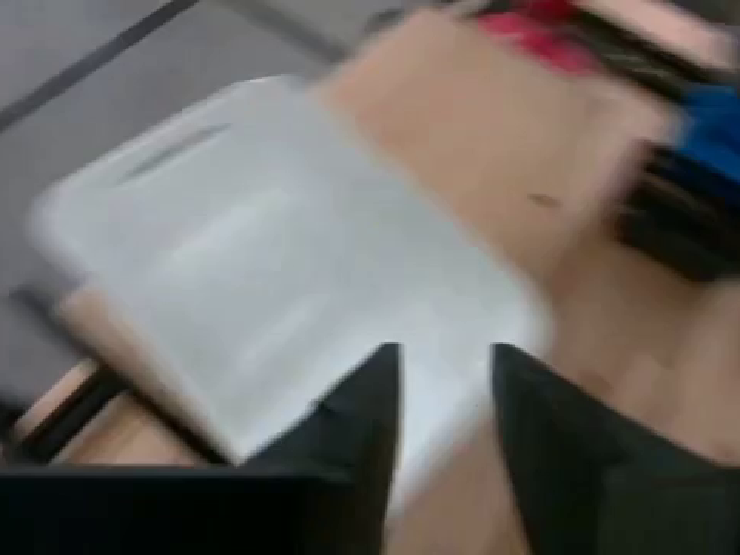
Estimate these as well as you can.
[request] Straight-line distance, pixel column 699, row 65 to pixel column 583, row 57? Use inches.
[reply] About 6.2 in.
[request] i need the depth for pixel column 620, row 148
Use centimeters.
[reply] It's 59.6 cm away.
